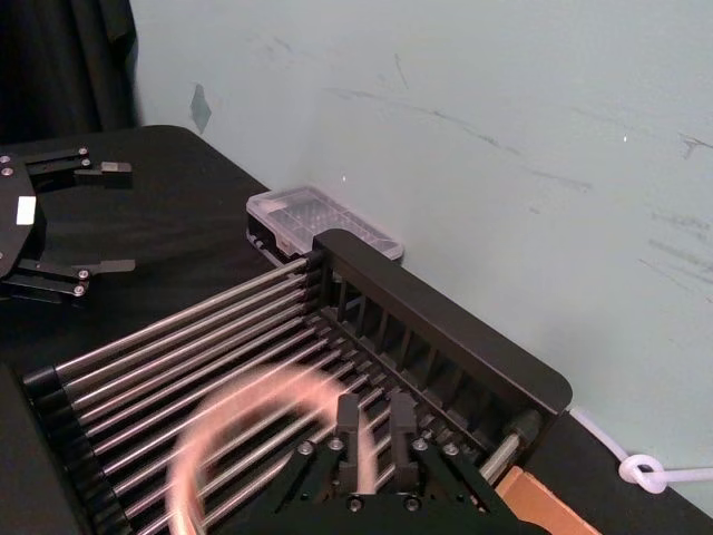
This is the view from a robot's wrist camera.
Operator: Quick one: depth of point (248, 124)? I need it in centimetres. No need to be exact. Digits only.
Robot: 59
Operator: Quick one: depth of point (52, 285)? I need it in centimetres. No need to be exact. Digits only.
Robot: 24
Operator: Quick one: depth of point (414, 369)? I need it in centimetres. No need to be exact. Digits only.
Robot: 33
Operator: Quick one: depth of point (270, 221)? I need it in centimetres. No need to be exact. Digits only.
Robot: 44
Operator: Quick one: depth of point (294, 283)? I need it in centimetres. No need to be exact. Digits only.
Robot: 35
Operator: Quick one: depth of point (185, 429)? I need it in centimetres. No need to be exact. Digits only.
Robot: 29
